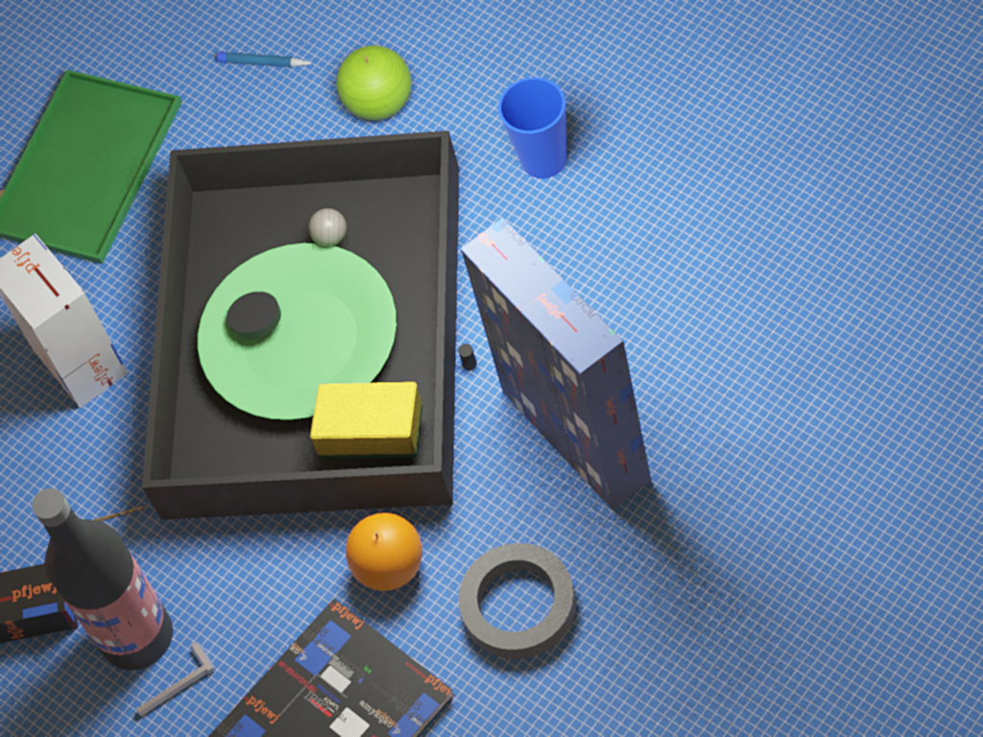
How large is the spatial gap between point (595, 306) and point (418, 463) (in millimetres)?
250

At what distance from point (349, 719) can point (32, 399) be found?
1.705 feet

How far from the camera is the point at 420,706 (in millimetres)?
2475

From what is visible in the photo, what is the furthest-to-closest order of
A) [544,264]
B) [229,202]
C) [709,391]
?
[229,202], [709,391], [544,264]

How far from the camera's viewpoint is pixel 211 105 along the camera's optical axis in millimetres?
2871

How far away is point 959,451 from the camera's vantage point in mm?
2539

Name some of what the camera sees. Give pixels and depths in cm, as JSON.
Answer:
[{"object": "bottle", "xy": [103, 585], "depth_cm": 239.1}, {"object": "cap", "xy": [253, 315], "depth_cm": 269.3}]

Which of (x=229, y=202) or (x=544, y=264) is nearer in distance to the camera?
(x=544, y=264)

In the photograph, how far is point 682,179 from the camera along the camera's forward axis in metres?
2.736

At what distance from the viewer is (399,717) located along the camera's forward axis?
2.473m

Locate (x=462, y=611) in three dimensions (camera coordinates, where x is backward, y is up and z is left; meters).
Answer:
(-2.506, -0.235, 0.028)

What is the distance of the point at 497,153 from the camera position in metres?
2.786

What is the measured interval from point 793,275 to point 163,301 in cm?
64.8

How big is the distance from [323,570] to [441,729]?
0.212m

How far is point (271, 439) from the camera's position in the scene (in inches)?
104.40

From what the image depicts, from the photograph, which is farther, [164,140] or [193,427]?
[164,140]

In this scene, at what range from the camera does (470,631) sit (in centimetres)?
249.6

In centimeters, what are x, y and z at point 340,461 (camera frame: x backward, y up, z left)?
(-262.9, -9.4, 15.3)
